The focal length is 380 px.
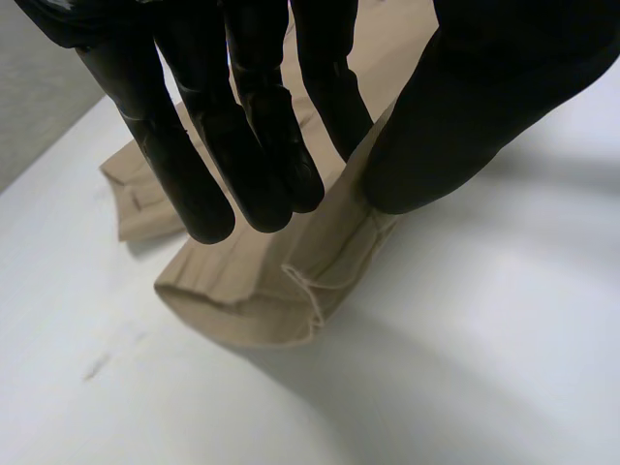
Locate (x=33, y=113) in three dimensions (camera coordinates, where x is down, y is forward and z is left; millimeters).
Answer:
(-226, 697, 514)

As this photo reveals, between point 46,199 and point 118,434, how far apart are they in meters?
0.477

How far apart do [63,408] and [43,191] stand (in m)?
0.445

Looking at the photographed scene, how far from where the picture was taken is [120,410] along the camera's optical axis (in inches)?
11.61

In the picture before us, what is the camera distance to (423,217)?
278 millimetres

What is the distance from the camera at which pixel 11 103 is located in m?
0.671

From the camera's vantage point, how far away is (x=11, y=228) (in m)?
0.594

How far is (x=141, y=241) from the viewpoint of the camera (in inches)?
16.60

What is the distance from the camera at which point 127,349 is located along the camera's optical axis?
0.331 m

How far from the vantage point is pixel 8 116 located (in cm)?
67.5

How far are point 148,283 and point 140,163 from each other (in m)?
0.206

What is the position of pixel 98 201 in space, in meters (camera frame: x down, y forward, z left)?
(-0.049, 0.528, 0.297)

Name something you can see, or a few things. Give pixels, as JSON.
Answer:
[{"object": "shorts", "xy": [252, 291]}]

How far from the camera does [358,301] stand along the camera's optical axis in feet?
0.859
